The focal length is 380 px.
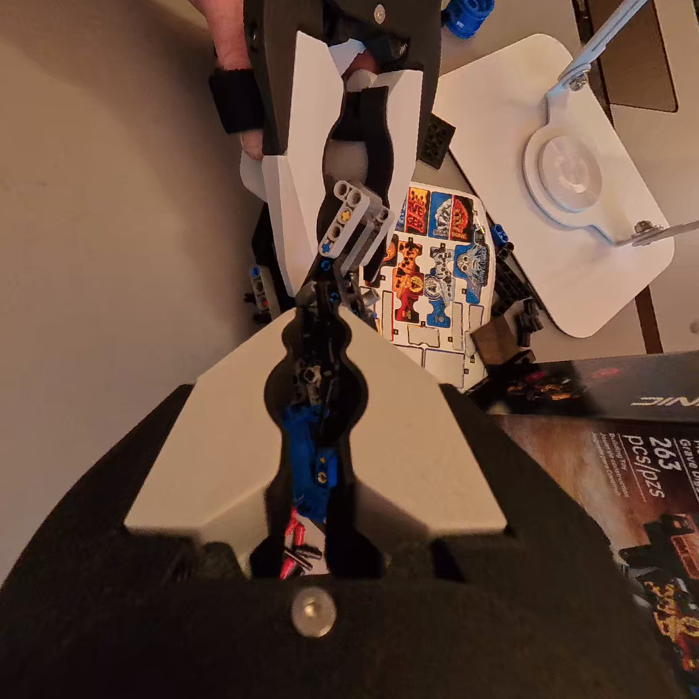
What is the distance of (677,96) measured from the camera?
40.1 centimetres

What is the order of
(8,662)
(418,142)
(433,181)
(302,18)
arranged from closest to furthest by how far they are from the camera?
(8,662), (302,18), (418,142), (433,181)

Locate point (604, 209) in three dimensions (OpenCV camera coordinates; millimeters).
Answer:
(205, -114, 331)

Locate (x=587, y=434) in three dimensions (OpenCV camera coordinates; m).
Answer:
(0.107, 0.039, 0.184)

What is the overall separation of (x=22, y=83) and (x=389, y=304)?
23.8 centimetres

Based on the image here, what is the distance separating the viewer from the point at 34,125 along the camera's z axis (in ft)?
0.616

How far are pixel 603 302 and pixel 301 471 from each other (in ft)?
0.936

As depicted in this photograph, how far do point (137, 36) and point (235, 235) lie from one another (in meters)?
0.130

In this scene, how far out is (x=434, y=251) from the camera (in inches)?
10.67

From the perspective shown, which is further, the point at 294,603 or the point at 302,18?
the point at 302,18

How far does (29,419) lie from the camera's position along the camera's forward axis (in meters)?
0.172

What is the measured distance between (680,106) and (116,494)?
55.8cm

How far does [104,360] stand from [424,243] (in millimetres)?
211

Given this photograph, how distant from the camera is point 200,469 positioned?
0.231 feet

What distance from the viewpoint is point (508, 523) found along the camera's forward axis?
0.220ft

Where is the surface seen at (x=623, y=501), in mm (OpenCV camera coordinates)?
(119, 67, 181)

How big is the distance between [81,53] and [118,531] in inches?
10.50

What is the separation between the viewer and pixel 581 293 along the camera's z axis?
0.314 m

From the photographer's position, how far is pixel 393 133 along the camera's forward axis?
18.2 centimetres

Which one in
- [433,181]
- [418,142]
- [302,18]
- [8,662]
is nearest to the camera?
[8,662]

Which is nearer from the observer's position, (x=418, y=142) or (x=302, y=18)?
(x=302, y=18)

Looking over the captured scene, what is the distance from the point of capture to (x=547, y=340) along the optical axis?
300 millimetres

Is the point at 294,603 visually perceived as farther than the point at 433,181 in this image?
No
